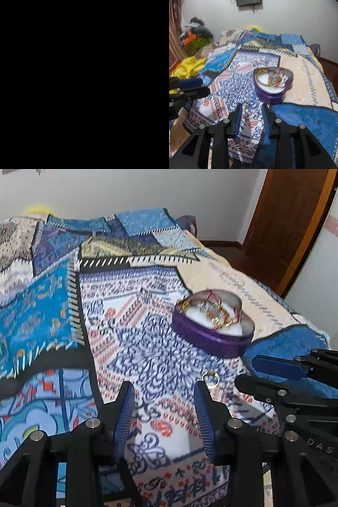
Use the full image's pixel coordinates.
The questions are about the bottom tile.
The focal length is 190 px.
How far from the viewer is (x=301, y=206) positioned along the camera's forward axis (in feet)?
3.72

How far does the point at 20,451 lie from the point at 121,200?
1.52 metres

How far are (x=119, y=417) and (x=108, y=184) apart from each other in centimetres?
146.6

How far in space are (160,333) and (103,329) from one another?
7.1cm

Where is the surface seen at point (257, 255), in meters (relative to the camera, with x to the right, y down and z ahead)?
(0.984, -0.915, 1.853)

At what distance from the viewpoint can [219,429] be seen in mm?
74

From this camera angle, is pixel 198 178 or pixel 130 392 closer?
pixel 130 392

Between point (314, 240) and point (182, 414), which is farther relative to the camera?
point (314, 240)

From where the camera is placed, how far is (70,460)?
0.170 feet

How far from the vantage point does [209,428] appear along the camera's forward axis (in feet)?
0.25

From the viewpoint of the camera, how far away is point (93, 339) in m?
0.21

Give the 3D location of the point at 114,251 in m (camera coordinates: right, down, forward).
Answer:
(-0.096, -0.155, 0.310)

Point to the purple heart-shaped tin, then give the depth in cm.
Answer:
(212, 340), 21.3 cm

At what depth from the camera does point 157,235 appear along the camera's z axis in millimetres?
624

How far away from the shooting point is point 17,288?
31.8cm

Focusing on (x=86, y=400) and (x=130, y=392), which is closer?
(x=130, y=392)

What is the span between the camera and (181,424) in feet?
0.48

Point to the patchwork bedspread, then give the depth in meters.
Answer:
(39, 311), 0.203 meters

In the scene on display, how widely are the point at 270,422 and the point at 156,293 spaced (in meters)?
0.23
